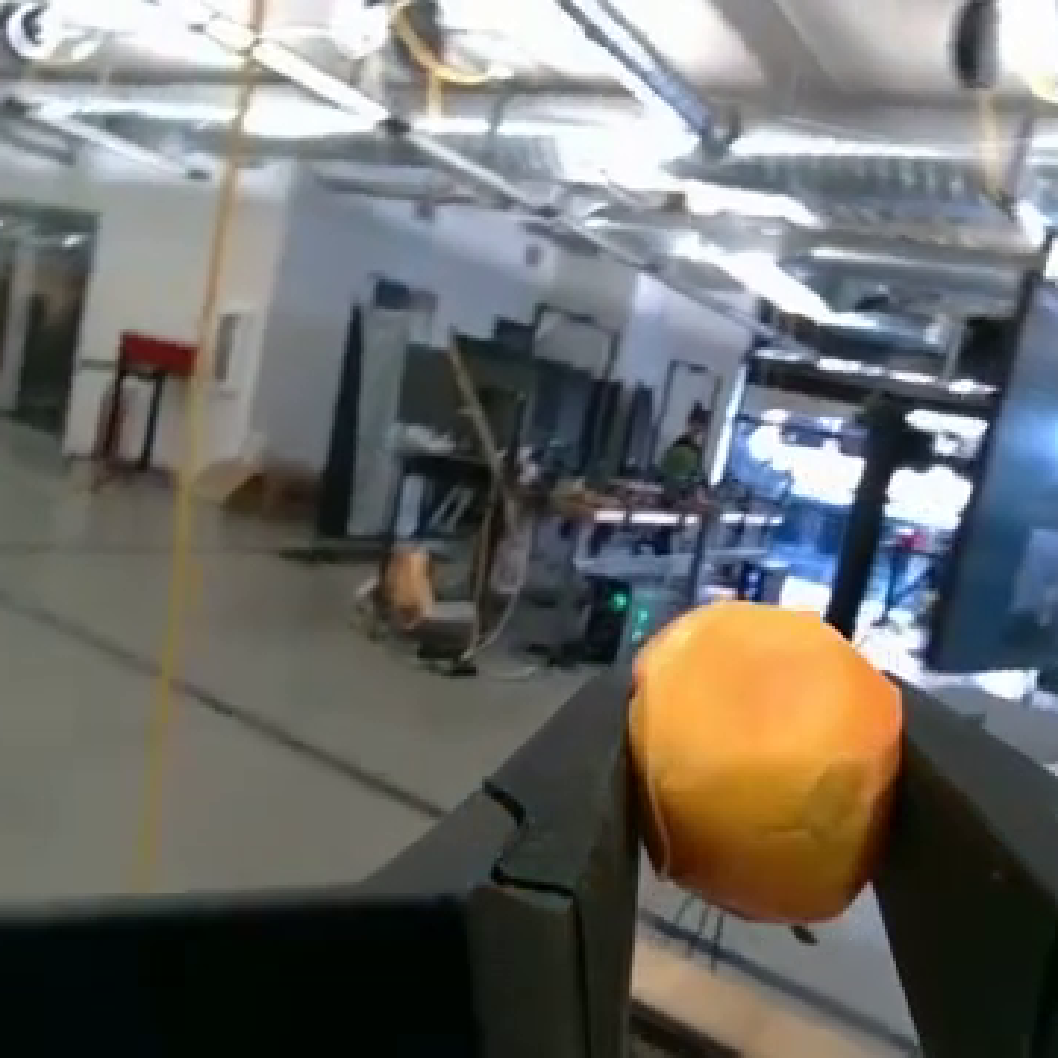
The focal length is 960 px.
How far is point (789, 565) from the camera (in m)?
5.097
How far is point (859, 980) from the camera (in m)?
2.629
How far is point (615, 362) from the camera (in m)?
5.541
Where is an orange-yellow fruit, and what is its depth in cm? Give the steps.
Pixel: (762, 706)
Edges: (742, 915), (780, 609)
Size in pixels = √((780 − 742)² + (915 − 609)²) = 308 px
Actual size ≈ 2.9 cm
Distance = focal length × actual size / size in pixels = 960 × 2.9 / 308 = 9.0 cm
